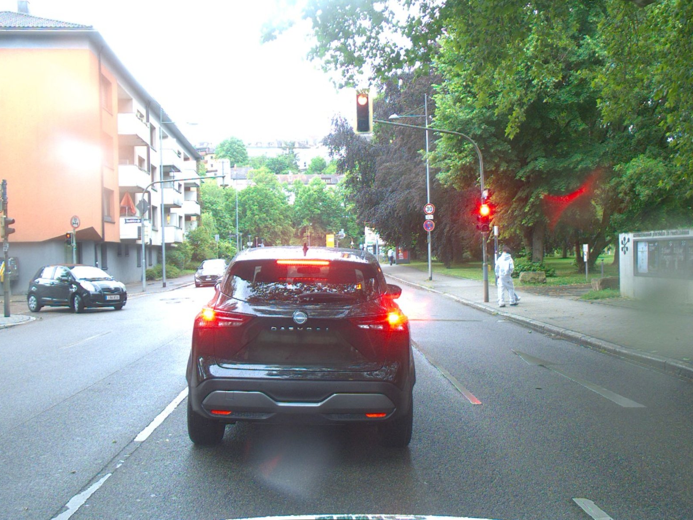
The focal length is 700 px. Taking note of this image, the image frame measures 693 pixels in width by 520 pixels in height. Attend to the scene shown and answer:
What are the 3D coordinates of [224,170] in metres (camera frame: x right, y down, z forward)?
(-6.18, -4.32, 35.16)

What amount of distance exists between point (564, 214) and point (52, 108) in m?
24.8

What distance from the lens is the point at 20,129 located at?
1292 inches

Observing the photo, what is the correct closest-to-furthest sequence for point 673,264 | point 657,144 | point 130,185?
point 673,264 → point 657,144 → point 130,185

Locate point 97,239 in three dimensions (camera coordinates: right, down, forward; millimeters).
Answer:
(-12477, -975, 34761)

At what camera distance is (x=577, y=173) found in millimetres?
34258

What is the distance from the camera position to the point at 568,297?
22816 millimetres

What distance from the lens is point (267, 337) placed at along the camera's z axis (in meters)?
5.11

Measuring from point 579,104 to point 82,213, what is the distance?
78.5 feet

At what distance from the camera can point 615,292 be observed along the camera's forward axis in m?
21.2

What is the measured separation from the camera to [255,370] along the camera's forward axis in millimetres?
5075

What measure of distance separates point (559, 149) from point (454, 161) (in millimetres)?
4841

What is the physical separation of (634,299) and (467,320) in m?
5.33

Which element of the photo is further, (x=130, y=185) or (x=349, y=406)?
(x=130, y=185)

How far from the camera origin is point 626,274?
20865mm

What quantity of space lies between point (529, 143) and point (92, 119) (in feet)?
69.1

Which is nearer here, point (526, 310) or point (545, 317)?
point (545, 317)

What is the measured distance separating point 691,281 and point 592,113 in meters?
17.1

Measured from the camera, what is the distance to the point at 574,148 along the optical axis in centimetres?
3261

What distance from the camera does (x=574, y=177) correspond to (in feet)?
106

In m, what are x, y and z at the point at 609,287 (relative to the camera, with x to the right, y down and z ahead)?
(8.20, 0.83, 21.95)

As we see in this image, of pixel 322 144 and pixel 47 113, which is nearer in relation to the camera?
pixel 47 113

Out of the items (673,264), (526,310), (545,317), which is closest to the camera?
(545,317)
